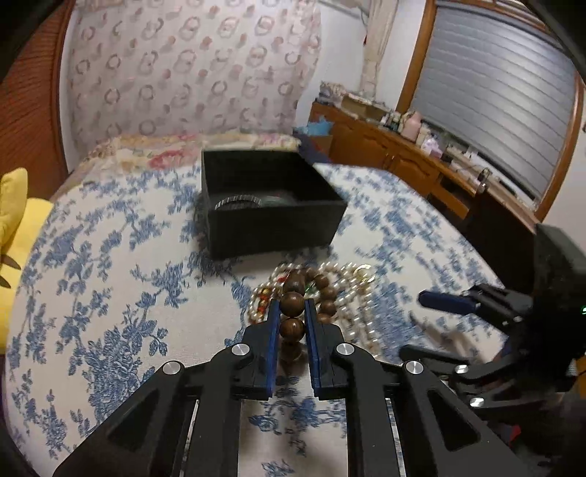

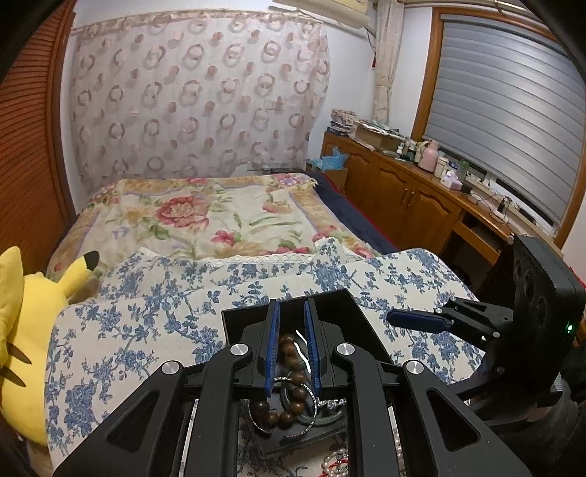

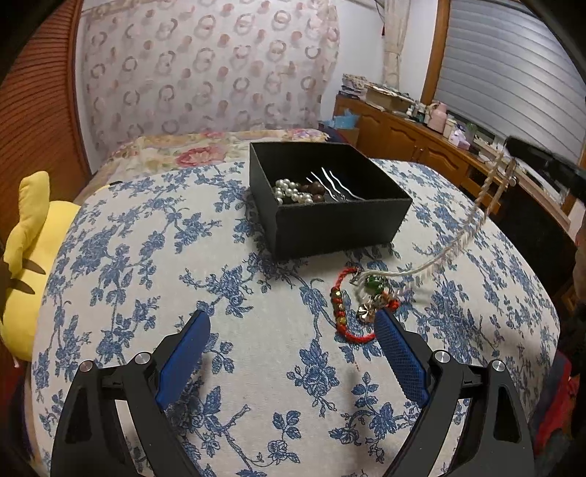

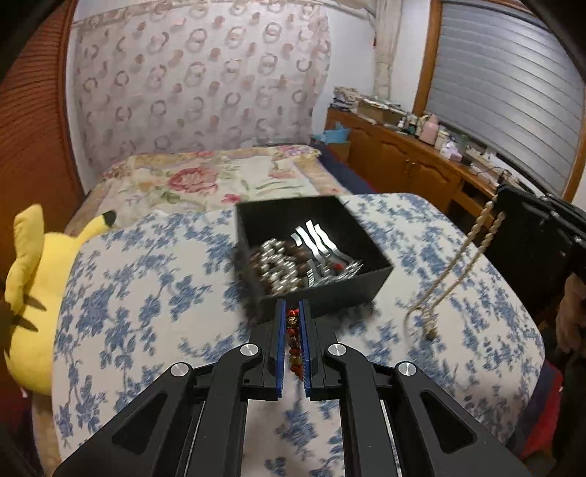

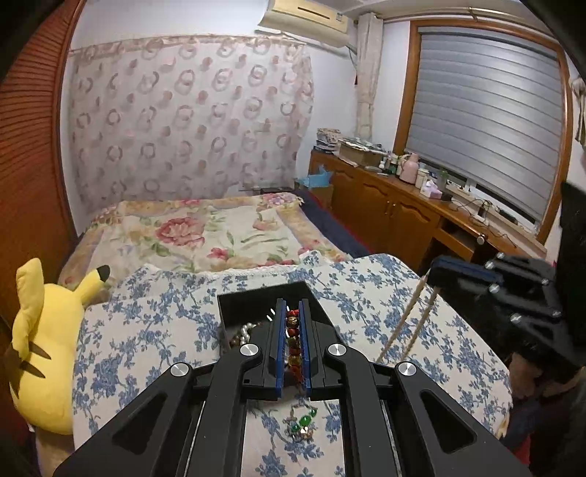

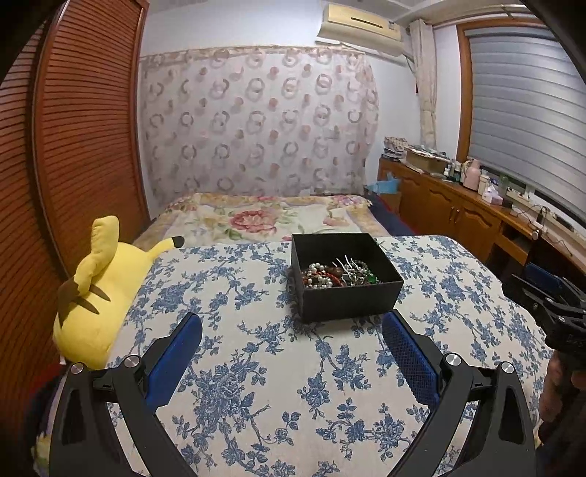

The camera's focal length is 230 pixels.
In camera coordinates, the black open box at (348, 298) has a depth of 0.25 metres.
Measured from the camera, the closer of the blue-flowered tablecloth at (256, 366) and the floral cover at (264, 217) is the blue-flowered tablecloth.
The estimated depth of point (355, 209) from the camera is 1.36 metres.
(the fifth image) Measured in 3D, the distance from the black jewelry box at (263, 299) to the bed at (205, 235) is 0.81 metres.
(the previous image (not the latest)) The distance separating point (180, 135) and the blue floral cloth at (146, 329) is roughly 1.86 metres.
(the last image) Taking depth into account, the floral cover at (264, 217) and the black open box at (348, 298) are 1.04 metres apart.
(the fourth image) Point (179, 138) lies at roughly 1.62 metres from the camera.
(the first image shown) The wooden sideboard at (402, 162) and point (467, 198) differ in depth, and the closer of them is point (467, 198).
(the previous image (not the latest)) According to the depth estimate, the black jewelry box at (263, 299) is 0.31 metres from the camera.
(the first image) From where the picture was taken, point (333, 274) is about 0.22 metres away.
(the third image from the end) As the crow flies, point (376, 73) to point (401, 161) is 1.07 metres.
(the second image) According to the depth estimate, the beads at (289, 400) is 0.16 metres from the camera.
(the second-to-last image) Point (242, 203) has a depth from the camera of 1.36 metres.
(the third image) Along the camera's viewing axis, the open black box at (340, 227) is 0.18 metres out.
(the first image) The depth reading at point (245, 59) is 1.40 metres.
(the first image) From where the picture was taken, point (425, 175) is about 1.18 metres away.
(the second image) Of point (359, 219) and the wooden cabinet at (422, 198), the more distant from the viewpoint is the wooden cabinet at (422, 198).
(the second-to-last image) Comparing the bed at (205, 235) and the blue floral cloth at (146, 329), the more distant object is the bed.
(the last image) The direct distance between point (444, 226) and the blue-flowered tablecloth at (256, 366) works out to 1.69 metres.
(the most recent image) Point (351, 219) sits 1.25 metres from the camera.
